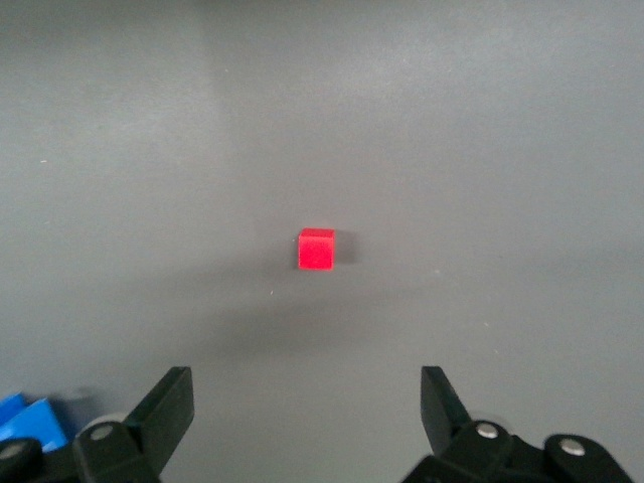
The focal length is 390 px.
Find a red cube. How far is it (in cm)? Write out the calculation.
Location: (316, 244)
Endpoints: (316, 228), (316, 270)
Apparent size = 270 − 228 = 42 px
True size ≈ 4.5 cm
Depth = focal length × true size / apparent size = 390 × 4.5 / 42 = 41.8 cm
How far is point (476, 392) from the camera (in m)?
0.471
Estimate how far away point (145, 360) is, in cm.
48.5
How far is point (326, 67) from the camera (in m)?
0.388
